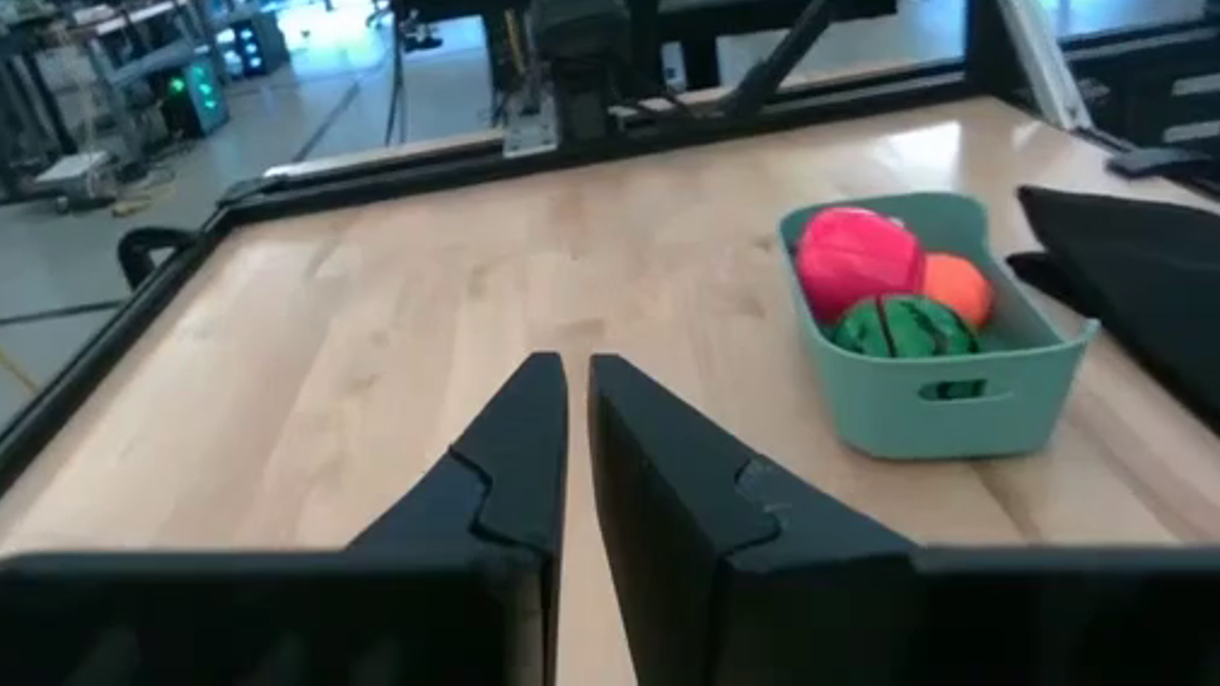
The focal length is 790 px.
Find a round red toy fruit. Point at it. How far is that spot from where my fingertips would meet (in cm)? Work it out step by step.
Where the fingertips would meet: pixel (580, 396), depth ≈ 11.0 cm
Round red toy fruit: pixel (858, 250), depth ≈ 35.6 cm
Ahead = object depth - fingertip depth = 35.6 - 11.0 = 24.6 cm
Right of the fingertips ≈ 15.0 cm
Down from the fingertips ≈ -2.4 cm
Distance = sqrt(ahead^2 + right^2 + down^2) = sqrt(24.6^2 + 15.0^2 + (-2.4)^2) = 28.9 cm
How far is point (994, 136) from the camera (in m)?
0.60
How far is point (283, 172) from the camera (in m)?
0.88
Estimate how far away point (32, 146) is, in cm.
401.5
